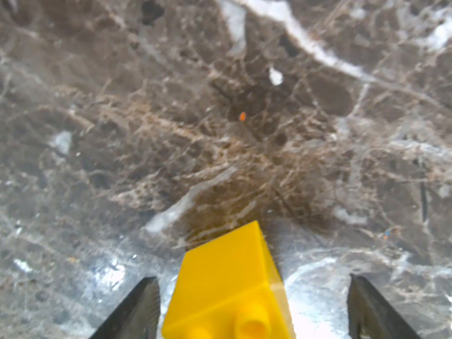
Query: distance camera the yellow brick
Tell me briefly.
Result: Depth: 7.0 cm.
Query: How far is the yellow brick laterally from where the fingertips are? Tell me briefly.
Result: 0.4 cm to the left, more or less.
